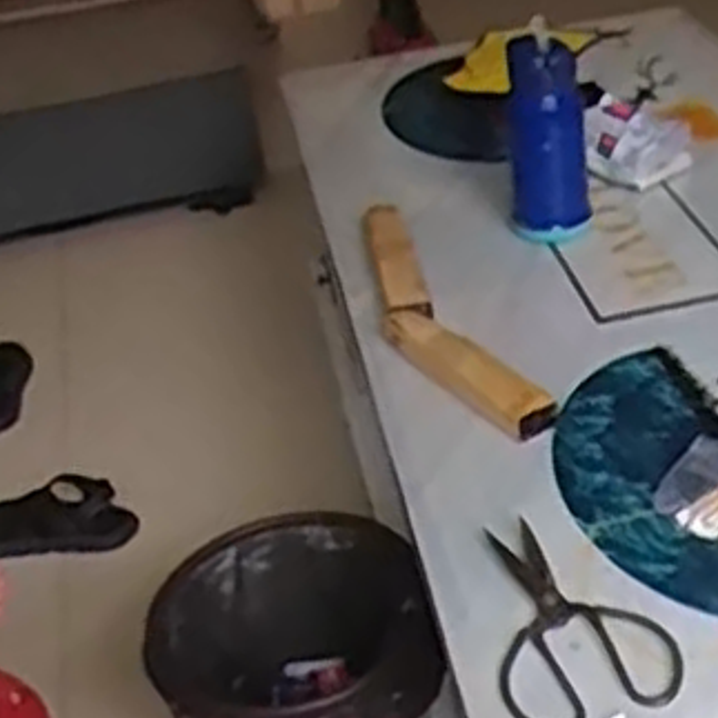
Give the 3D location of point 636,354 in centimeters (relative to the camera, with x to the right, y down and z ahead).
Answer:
(24.7, -0.4, 116.3)

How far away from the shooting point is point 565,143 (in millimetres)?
1336

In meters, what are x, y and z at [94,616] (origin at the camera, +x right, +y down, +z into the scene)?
(-0.303, 0.297, 1.558)

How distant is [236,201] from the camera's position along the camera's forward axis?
250.9 cm

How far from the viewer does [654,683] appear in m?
0.83

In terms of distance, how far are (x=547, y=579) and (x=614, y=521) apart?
0.289 ft

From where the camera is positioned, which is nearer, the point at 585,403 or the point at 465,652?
the point at 465,652

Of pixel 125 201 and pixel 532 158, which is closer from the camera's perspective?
pixel 532 158

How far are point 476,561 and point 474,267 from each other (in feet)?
1.58

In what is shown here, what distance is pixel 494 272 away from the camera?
1.36 metres

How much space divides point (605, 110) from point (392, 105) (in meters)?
0.36

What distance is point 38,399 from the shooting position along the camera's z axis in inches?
79.53

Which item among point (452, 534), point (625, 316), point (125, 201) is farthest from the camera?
point (125, 201)

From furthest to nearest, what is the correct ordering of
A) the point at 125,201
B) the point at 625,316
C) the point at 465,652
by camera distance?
the point at 125,201 → the point at 625,316 → the point at 465,652

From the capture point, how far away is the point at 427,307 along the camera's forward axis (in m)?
1.28

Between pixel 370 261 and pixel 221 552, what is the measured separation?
1.060 feet

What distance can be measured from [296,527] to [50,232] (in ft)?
4.41

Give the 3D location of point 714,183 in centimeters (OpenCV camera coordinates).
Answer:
(39.3, -19.4, 143.9)

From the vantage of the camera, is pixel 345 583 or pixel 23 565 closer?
pixel 345 583

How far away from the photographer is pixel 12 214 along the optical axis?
235.9 cm

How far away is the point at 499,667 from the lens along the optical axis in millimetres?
860

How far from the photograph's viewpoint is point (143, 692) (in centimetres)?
155.1

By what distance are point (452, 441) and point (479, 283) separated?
32.3 centimetres
